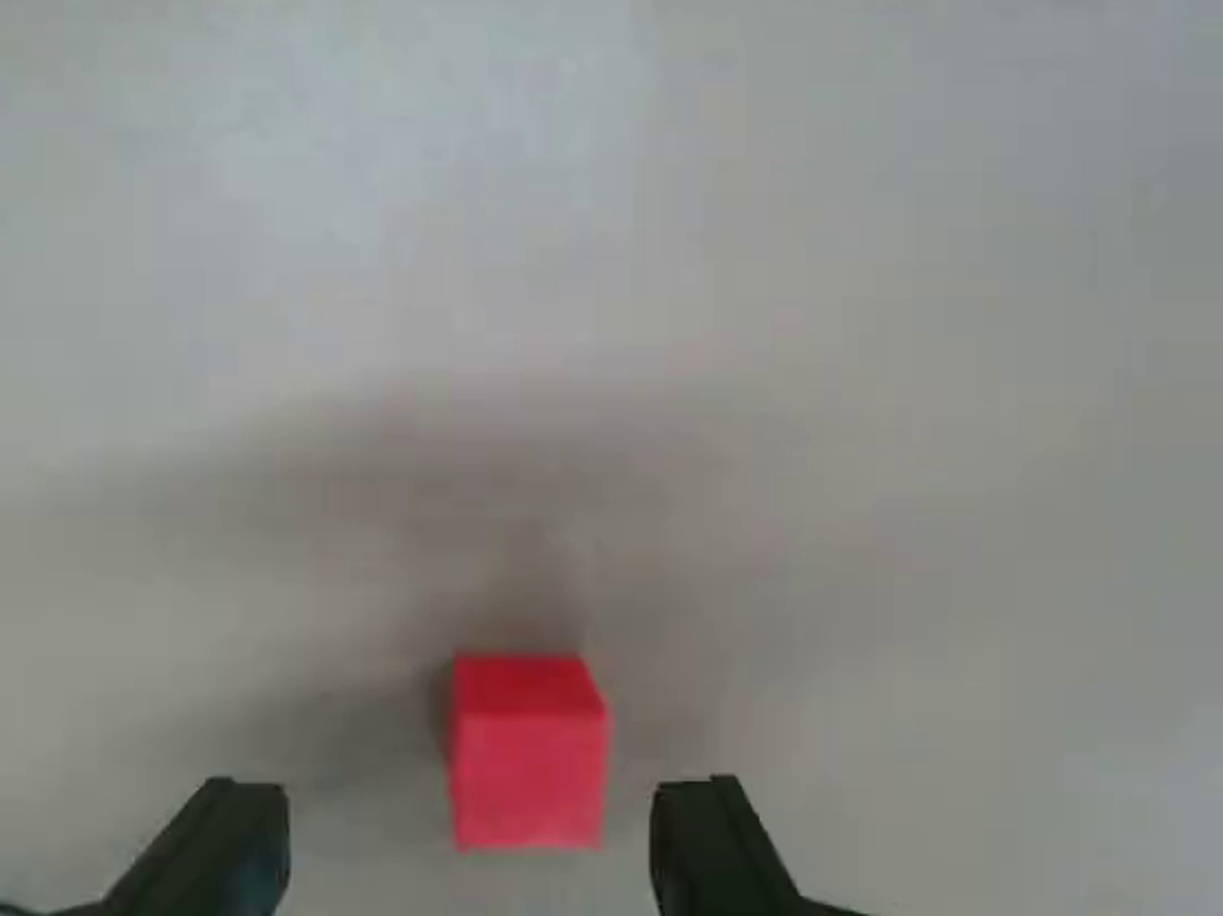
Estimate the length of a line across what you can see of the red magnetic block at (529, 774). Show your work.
True size ≈ 4.8 cm
Opposite edges: (527, 655), (531, 849)
Apparent size = √((531 − 527)² + (849 − 655)²) = 194 px
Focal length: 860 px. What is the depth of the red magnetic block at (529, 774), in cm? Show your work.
Distance = focal length × true size ÷ apparent size = 860 × 4.8 ÷ 194 = 21.3 cm
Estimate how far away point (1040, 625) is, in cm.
24.5
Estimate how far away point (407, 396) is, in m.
0.206
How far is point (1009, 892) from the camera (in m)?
0.269
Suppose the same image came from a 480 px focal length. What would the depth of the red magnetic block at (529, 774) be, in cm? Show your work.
Distance = focal length × true size ÷ apparent size = 480 × 4.8 ÷ 194 = 11.9 cm
